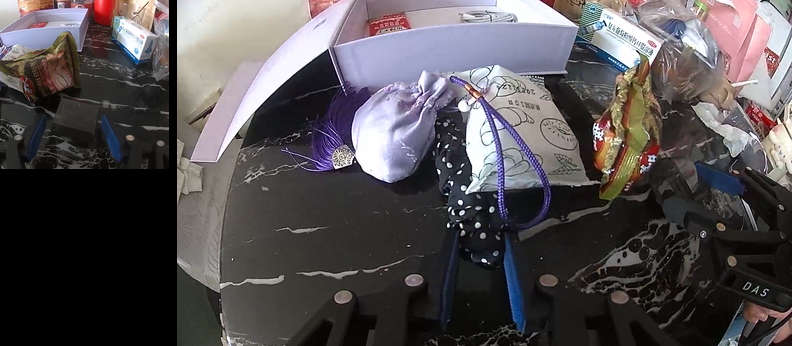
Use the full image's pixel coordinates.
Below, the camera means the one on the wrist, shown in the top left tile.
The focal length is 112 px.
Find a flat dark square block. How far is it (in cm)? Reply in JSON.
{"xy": [75, 123], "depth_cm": 10.3}
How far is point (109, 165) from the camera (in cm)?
10.2
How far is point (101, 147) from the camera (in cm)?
11.8
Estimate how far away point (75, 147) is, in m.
0.120
